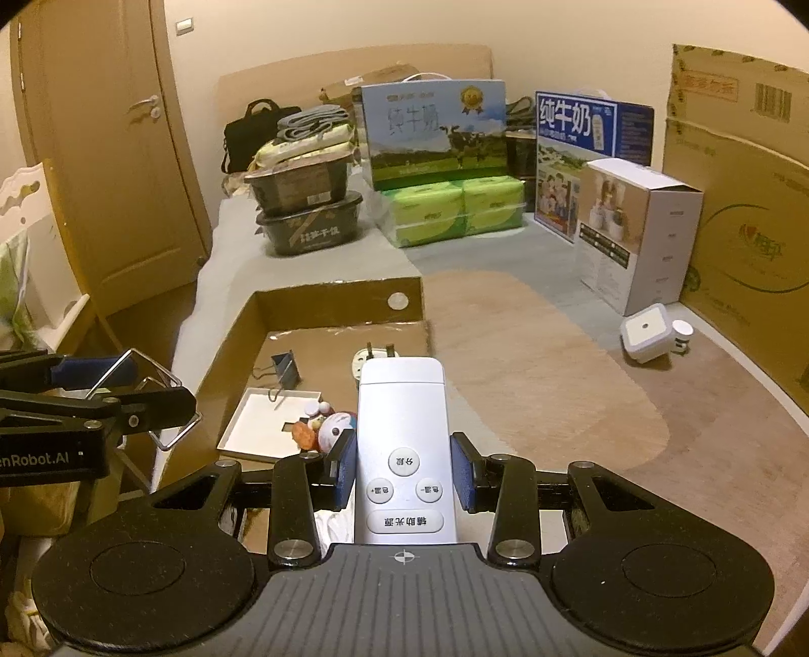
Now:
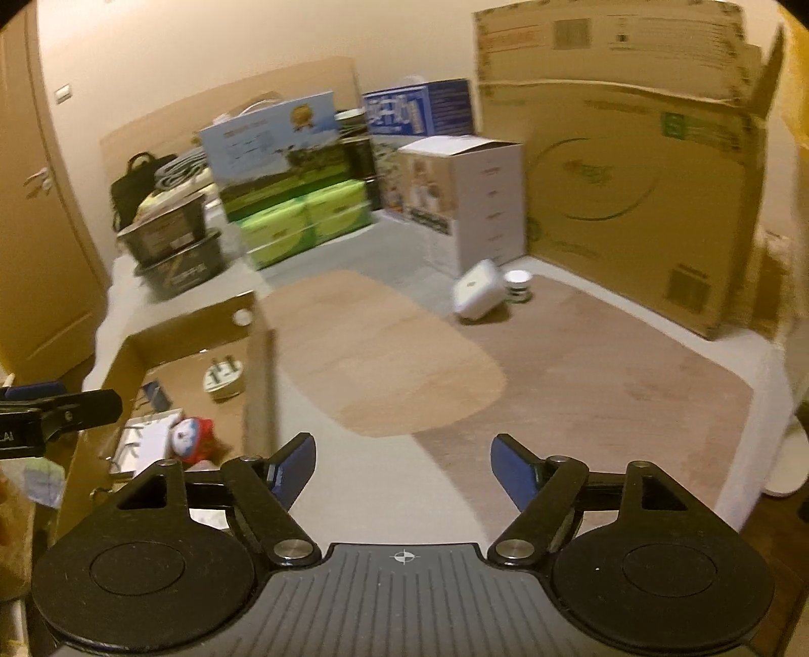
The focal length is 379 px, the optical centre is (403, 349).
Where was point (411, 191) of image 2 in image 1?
[591, 210]
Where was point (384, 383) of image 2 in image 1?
[555, 412]
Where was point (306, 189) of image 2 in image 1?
[463, 175]
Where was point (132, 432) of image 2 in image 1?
[250, 404]
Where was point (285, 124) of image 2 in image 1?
[454, 102]
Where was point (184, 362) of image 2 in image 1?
[316, 334]
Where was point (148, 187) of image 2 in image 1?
[268, 134]
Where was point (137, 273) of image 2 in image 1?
[259, 221]
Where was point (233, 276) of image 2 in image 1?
[371, 248]
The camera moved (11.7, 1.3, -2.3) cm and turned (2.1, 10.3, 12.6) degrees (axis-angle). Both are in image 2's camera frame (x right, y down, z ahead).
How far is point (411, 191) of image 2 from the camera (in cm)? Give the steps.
In image 1: (591, 210)
Lens distortion: too large to triangulate
Depth by eye ≈ 52.2 cm
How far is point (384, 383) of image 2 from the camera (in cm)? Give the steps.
In image 1: (555, 412)
Lens distortion: too large to triangulate
Depth by eye ≈ 38.9 cm
